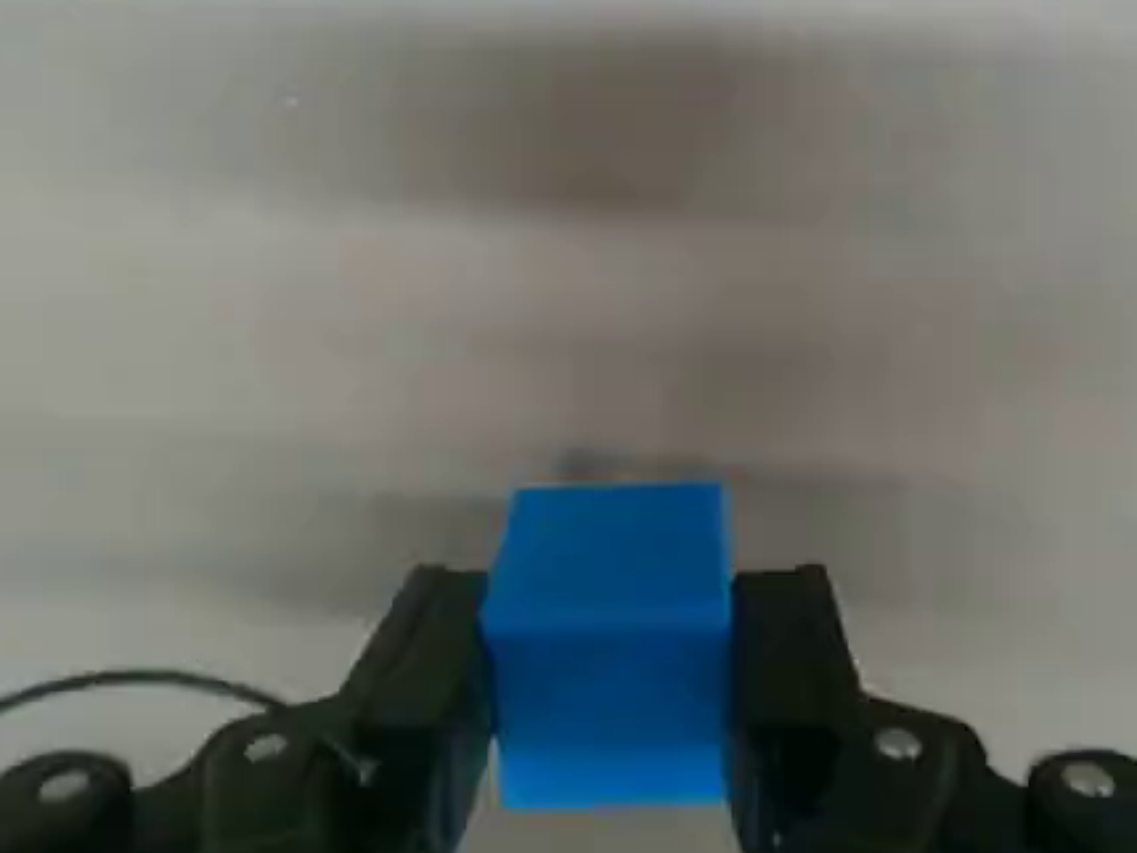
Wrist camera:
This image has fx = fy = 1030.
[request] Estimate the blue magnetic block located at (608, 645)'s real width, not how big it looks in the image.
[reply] ~3 cm.
